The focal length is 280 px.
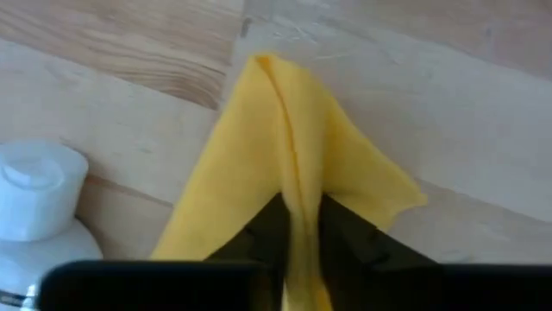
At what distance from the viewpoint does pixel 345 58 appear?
0.088 meters

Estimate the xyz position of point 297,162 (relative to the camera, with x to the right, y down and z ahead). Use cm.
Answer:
(0.7, 0.2, 9.3)

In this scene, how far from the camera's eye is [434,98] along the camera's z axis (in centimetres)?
8.9

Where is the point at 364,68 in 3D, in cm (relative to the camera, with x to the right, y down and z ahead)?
(2.8, -2.8, 8.8)

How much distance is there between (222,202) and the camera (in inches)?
3.99

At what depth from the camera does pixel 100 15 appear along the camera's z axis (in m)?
0.091

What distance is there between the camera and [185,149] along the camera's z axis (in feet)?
0.332

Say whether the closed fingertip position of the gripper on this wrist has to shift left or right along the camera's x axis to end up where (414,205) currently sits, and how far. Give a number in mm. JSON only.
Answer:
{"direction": "right", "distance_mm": 38}

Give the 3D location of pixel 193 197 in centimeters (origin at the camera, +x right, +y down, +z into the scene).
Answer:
(-3.0, 1.5, 10.3)

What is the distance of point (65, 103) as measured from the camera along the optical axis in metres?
0.101

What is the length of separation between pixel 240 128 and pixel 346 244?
1.96 inches

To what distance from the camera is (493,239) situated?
99 millimetres

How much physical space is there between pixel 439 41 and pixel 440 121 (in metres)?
0.025

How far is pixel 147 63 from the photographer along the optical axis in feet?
0.308

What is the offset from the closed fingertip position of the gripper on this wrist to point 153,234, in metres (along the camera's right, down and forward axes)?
(-0.060, 0.013, 0.003)

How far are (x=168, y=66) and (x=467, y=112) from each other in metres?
0.099

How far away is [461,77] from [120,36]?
11.1cm

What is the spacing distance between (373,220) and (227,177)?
0.054 m

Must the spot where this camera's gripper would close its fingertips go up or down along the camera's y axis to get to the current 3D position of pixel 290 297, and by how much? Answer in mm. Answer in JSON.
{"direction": "down", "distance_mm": 27}

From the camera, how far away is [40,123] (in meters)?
0.104

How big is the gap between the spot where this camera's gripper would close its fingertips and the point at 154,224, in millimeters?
59
